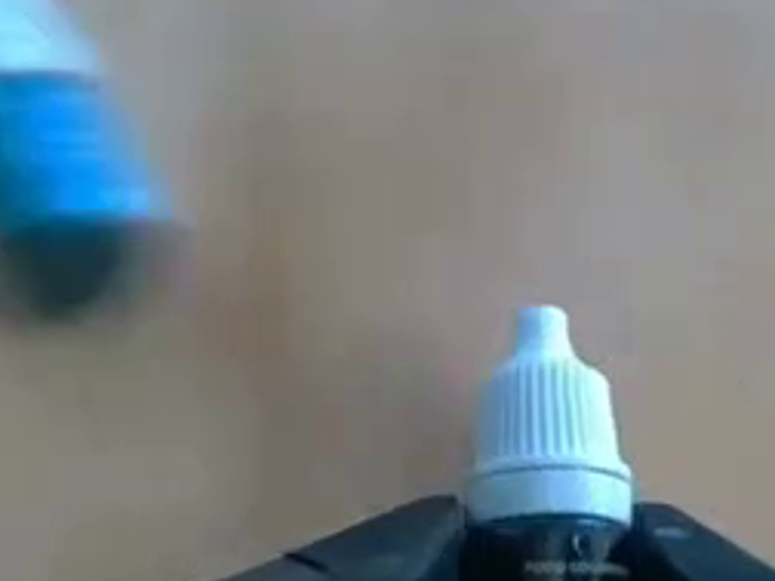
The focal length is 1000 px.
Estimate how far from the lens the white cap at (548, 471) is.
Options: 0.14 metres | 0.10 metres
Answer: 0.10 metres
